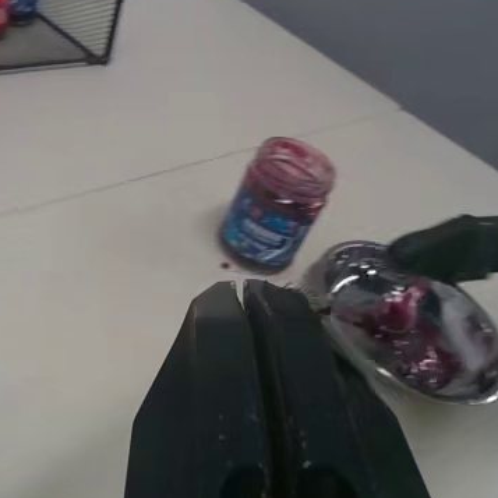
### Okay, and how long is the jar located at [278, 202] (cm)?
9.0 cm

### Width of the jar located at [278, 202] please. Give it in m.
0.051 m

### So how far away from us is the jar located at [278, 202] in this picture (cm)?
34.7 cm

